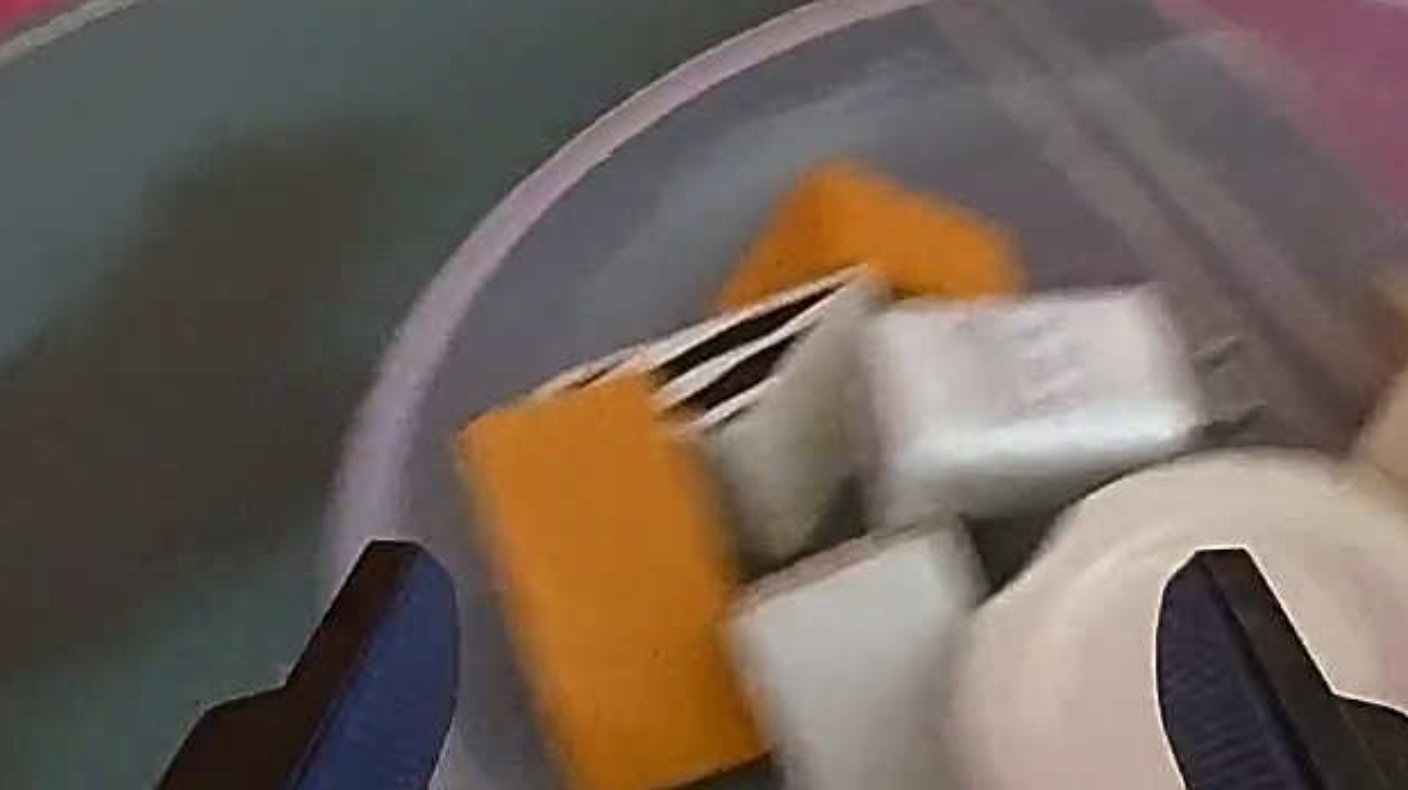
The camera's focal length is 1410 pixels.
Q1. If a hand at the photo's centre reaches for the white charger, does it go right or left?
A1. right

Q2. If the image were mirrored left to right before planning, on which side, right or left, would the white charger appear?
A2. left

